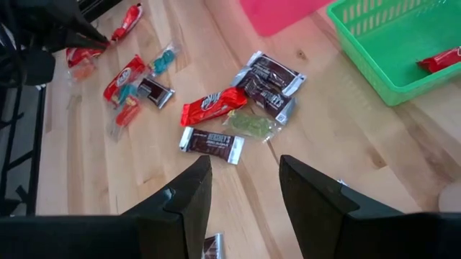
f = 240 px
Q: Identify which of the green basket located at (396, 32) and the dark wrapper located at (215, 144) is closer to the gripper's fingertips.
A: dark wrapper
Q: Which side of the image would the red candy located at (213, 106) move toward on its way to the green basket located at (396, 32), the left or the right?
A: right
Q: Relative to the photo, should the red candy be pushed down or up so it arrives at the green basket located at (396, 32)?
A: up
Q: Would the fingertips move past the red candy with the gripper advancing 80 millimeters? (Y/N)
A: N
